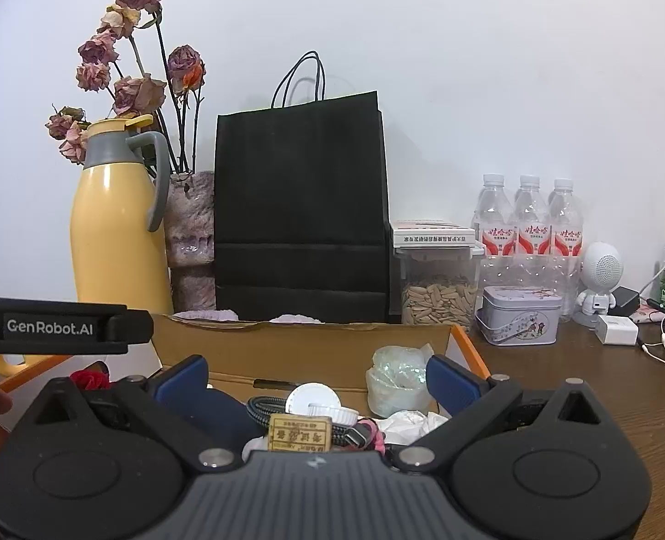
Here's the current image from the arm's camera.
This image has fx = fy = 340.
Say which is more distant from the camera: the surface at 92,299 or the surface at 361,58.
surface at 361,58
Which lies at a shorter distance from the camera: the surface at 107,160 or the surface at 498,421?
surface at 498,421
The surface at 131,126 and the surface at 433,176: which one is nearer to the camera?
surface at 131,126
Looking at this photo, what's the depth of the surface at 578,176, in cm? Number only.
45.4
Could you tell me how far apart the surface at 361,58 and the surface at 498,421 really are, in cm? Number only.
58.1
